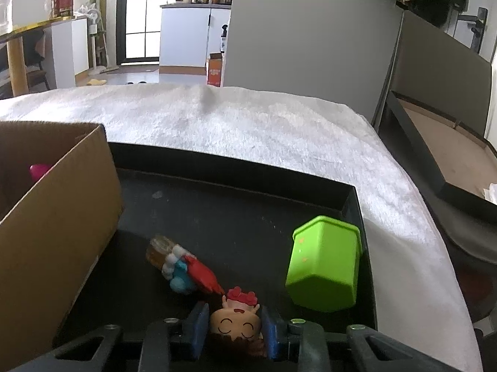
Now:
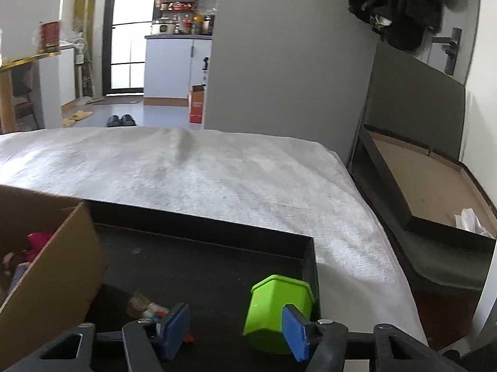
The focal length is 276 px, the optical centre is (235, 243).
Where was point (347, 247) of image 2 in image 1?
[385, 204]
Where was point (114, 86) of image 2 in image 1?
[129, 55]
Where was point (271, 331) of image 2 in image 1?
[321, 279]
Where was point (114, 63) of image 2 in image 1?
[128, 32]
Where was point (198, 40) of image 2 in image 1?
[216, 9]
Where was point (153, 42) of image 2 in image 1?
[169, 11]
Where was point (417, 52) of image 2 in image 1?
[443, 27]
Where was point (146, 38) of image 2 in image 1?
[161, 7]
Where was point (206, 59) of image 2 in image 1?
[225, 26]
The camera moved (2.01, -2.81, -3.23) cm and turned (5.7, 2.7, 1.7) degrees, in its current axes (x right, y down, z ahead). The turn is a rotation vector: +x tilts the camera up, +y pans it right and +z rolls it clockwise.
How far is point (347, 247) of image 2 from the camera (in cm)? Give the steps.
Same point in image 1: (385, 204)
Lens distortion: too large to triangulate
Depth by eye ≈ 34.6 cm
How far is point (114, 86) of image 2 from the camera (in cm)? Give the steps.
Same point in image 1: (129, 55)
Lens distortion: too large to triangulate
Depth by eye ≈ 271.5 cm
